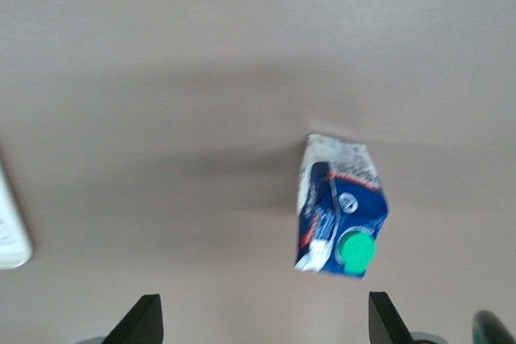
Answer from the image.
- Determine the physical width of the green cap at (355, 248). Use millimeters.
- Probably around 30 millimeters.
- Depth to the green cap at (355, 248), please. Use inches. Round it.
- Depth: 12 inches.
